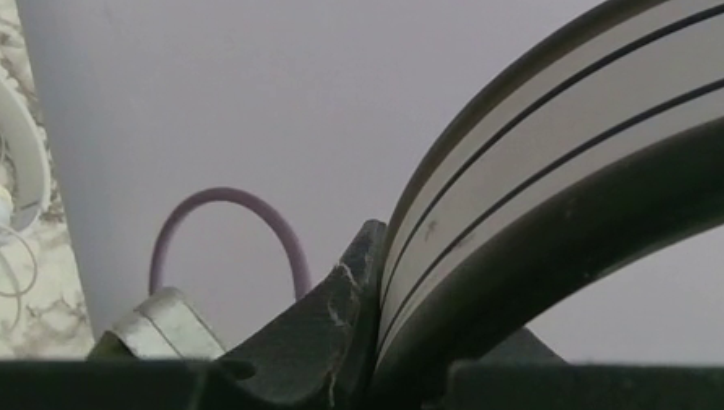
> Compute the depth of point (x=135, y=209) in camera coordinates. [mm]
About 834 millimeters
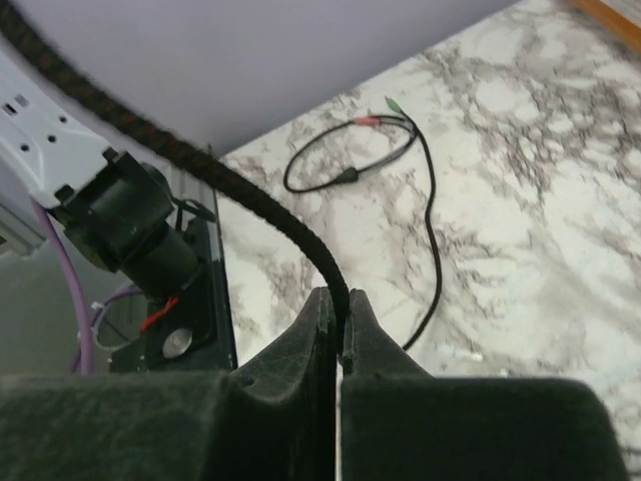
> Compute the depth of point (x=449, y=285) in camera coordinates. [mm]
About 328 millimeters
